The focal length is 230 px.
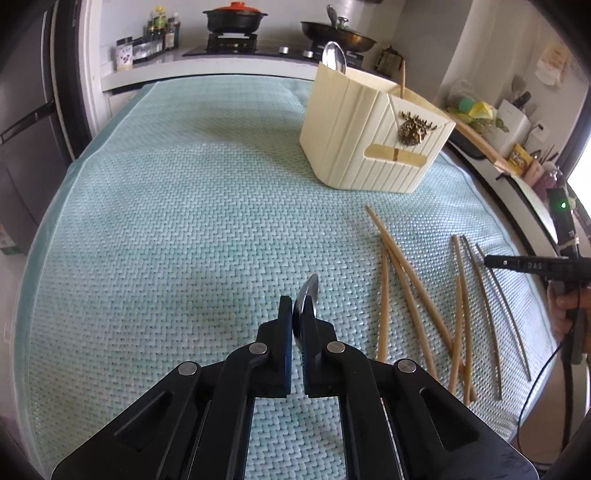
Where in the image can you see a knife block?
(513, 118)

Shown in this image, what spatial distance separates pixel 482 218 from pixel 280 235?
38.9 centimetres

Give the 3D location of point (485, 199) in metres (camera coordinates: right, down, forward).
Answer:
(0.450, -0.107, 0.388)

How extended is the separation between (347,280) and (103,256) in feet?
0.72

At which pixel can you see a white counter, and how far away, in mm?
[207, 69], 466 mm

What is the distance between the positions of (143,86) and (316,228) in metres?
0.64

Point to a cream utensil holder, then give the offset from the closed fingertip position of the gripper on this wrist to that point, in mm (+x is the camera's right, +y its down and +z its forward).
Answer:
(373, 136), offset (81, -144, 73)

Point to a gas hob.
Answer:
(236, 42)

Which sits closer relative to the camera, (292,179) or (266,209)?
(266,209)

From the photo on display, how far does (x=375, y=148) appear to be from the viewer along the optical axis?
0.714ft

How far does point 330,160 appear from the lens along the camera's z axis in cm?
23.6

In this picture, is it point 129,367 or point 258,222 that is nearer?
point 129,367

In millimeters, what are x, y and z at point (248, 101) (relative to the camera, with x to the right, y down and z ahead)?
(-92, -289, 389)

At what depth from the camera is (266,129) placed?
322mm

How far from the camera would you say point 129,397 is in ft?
0.32

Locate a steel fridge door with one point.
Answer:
(26,122)

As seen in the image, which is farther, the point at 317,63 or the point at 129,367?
the point at 317,63

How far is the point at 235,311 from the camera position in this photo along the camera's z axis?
0.16m

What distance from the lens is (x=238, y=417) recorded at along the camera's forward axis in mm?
49

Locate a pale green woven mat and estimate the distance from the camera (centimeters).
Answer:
(184,221), 19.2 centimeters

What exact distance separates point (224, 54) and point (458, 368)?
0.88 meters

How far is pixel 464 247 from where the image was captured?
25.8 cm

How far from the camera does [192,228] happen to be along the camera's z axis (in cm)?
19.0
